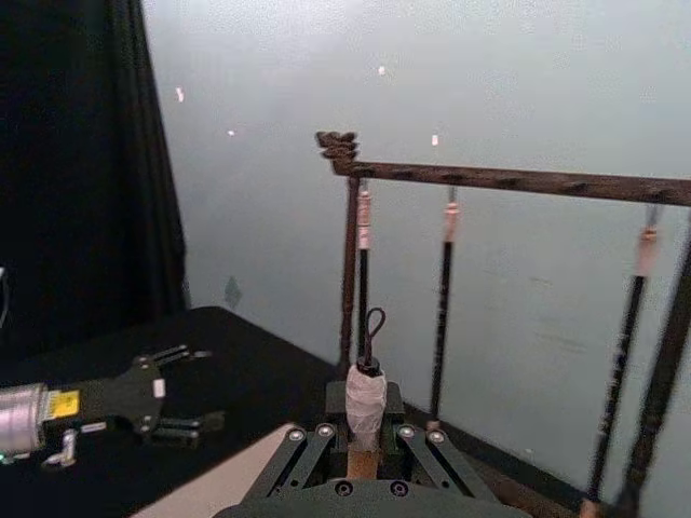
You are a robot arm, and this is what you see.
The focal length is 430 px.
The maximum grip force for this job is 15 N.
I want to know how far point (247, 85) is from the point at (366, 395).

Approximately 68 cm

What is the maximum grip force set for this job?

15 N

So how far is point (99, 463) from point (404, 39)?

Approximately 61 cm

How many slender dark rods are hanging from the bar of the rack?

Three slender dark rods are hanging from the bar.

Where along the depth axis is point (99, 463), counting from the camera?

Approximately 50 cm

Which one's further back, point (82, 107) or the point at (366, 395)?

Point (82, 107)

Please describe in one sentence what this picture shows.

A robot gripper holds an upright, white-wrapped item with a dark loop at its top, before a dark rack of hanging slender rods and beside another robotic gripper on the left.

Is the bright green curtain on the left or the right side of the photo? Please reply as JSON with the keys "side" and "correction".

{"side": "left", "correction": "The curtain is black, not bright green."}

